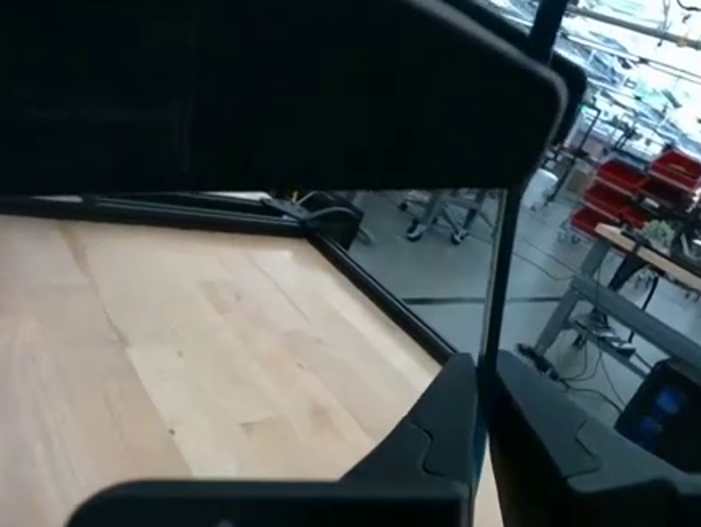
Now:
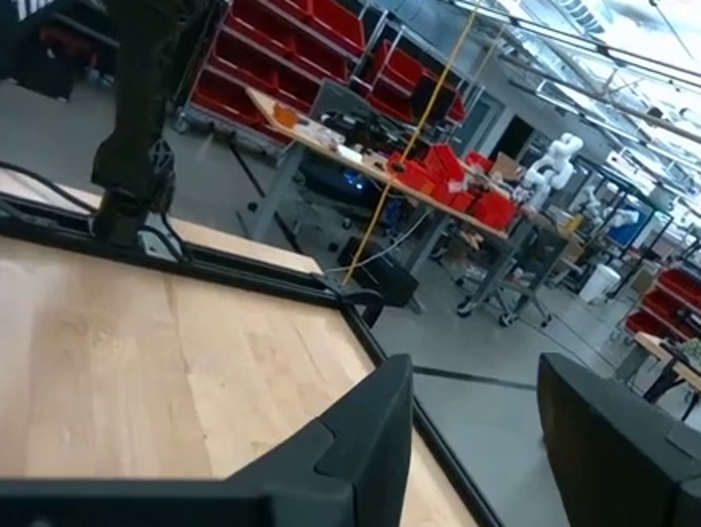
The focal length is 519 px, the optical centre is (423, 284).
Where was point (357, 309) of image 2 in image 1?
[328, 233]
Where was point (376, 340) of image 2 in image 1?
[360, 265]
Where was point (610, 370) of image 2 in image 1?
[567, 270]
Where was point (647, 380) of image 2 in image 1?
[609, 272]
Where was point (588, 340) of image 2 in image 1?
[537, 245]
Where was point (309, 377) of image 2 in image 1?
[293, 322]
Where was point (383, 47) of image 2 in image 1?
out of view
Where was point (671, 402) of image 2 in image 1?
[632, 290]
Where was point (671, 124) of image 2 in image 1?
[589, 10]
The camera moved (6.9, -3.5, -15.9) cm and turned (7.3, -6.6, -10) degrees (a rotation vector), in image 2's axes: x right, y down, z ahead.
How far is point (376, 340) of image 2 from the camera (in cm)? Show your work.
Same point in image 1: (360, 265)
Lens distortion: small
Without the rotation = (360, 265) rotated by (-7.3, 6.6, 10) degrees = (418, 325)
Disparity in x = 418 - 376 = 42 px
Pixels from centre = 418 - 423 = -5 px
Depth = (focal length · move right - pixels from centre · move ahead) / disparity = (519 · 6.9 - (-5) · (-15.9)) / 42 = (3581.1 - 79.5) / 42 = 3501.6 / 42 = 83.4 cm
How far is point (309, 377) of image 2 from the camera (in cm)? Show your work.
Same point in image 1: (293, 322)
Lens distortion: small
Without the rotation = (293, 322) rotated by (-7.3, 6.6, 10) degrees = (343, 370)
Disparity in x = 343 - 309 = 34 px
Pixels from centre = 343 - 423 = -80 px
Depth = (focal length · move right - pixels from centre · move ahead) / disparity = (519 · 6.9 - (-80) · (-15.9)) / 34 = (3581.1 - 1272) / 34 = 2309.1 / 34 = 67.9 cm
